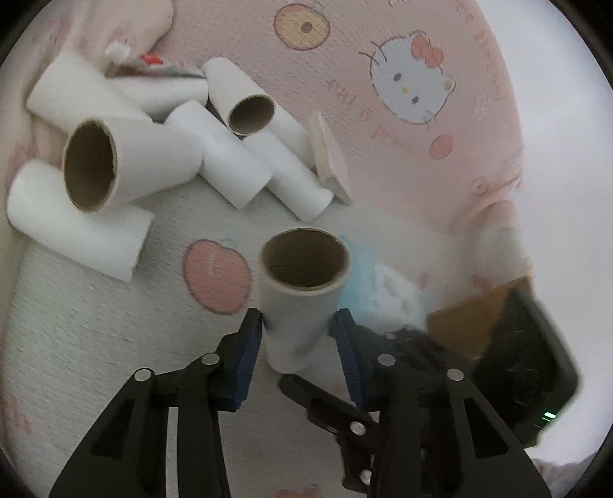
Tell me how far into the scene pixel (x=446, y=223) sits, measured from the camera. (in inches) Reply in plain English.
The depth of pixel (x=446, y=223) is 21.0 in.
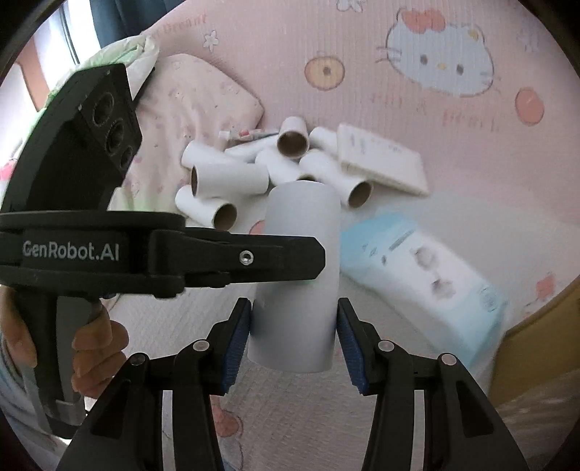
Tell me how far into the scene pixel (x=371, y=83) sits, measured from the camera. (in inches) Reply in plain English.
The depth of pixel (x=371, y=83) is 10.7 in.
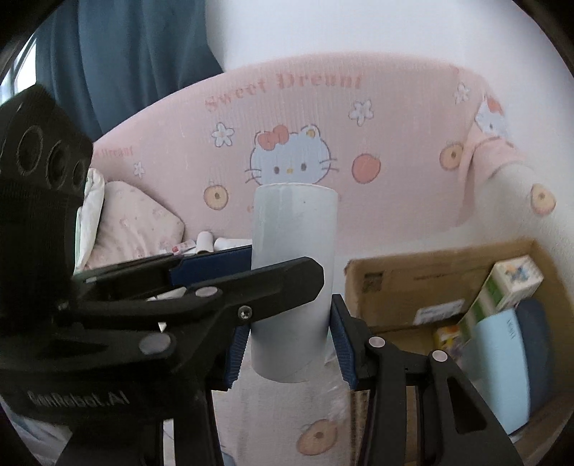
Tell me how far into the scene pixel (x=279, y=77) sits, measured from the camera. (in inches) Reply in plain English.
The depth of pixel (x=279, y=77) is 13.8 in.
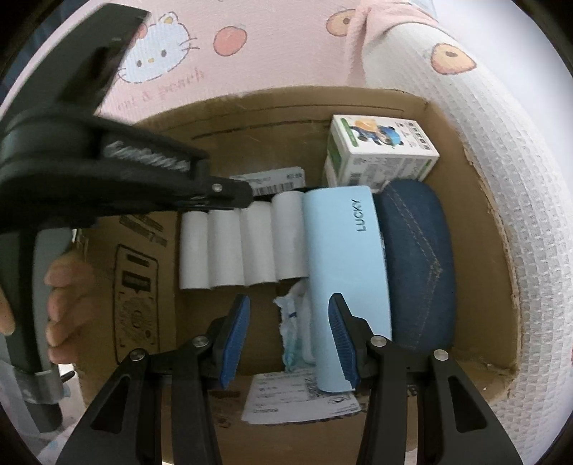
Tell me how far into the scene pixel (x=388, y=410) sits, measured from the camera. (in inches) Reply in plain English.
The depth of pixel (x=388, y=410) is 1.8 in.
